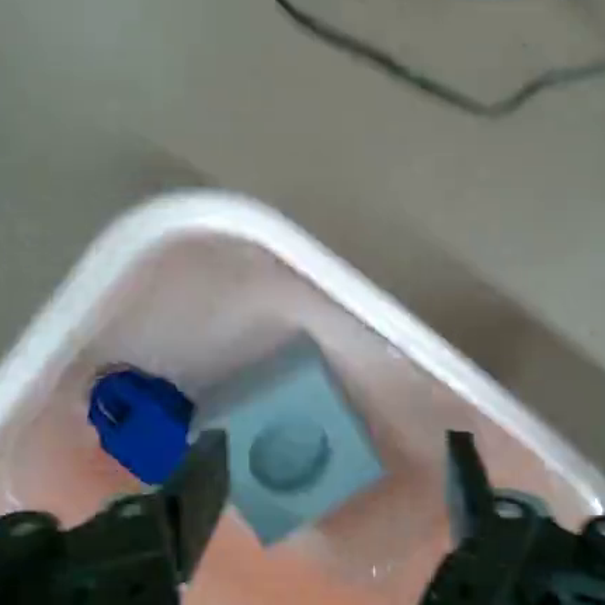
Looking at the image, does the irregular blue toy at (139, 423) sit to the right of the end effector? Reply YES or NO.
NO
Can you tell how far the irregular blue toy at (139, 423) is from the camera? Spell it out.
Thirteen inches
